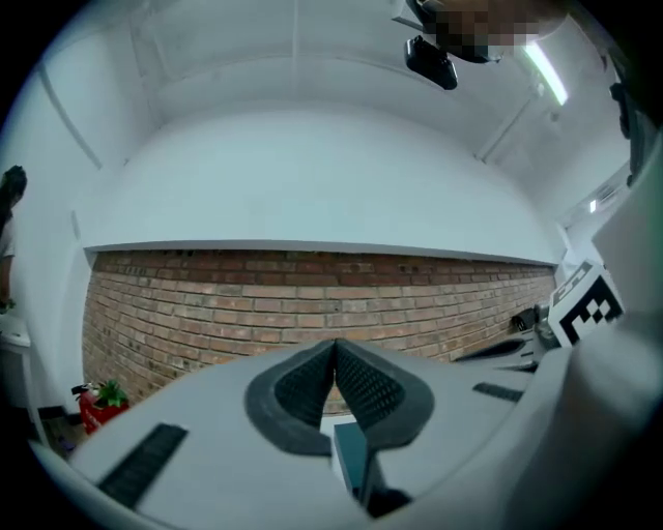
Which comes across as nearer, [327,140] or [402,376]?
[402,376]

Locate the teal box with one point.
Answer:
[352,457]

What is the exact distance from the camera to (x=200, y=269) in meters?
0.599

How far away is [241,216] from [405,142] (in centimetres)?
127.0

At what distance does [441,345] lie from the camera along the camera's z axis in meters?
0.612

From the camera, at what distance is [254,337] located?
0.539m

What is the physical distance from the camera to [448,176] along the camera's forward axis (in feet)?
2.948

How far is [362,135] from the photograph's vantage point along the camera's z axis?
0.905m

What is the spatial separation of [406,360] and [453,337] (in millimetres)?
859

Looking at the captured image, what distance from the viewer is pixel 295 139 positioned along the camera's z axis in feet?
2.602

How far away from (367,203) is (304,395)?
27.74 inches

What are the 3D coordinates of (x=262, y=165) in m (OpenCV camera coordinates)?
(-0.356, -0.503, 0.677)

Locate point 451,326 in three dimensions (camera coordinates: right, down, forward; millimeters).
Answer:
(600, 318, 652)

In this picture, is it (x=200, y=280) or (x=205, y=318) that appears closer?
(x=205, y=318)

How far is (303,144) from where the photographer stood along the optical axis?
77.7 cm

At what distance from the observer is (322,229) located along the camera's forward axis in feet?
1.915

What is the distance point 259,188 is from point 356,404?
0.766 metres

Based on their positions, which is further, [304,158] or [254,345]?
[304,158]
